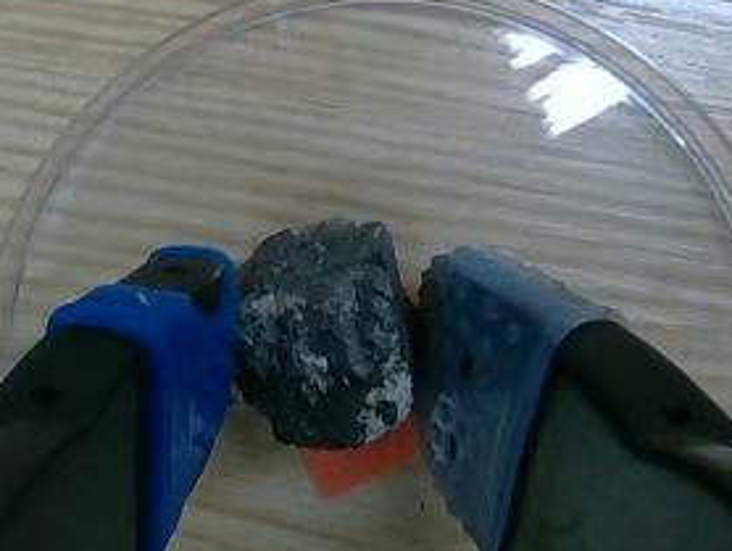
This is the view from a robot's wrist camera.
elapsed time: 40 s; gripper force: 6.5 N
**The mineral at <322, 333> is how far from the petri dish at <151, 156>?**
3 cm

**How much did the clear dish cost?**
I can't tell the price of the dish from the photo.

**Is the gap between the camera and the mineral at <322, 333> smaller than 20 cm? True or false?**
true

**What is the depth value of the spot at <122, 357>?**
It's about 10 cm away.

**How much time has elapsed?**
40 s

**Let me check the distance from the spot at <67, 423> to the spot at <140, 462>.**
It's about 2 cm.

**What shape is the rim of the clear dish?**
Round

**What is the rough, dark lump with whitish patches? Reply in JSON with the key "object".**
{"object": "rock"}

